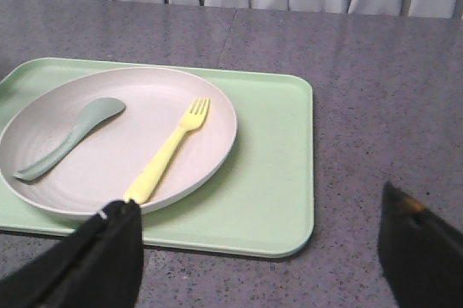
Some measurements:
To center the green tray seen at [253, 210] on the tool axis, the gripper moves 0.1 centimetres left and 14.0 centimetres down.
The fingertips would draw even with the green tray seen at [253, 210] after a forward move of 21.8 centimetres.
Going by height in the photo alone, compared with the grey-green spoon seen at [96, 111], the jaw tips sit lower.
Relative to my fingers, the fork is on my left.
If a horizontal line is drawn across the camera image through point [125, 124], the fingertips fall below it.
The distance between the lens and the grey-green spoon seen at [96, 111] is 45.8 centimetres.
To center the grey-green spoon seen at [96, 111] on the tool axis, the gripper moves 17.2 centimetres left and 8.9 centimetres down.
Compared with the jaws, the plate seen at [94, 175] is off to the left.
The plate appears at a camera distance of 40.0 centimetres.
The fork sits 37.1 centimetres from the camera.
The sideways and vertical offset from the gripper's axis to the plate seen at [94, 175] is 15.2 centimetres left and 12.5 centimetres down.
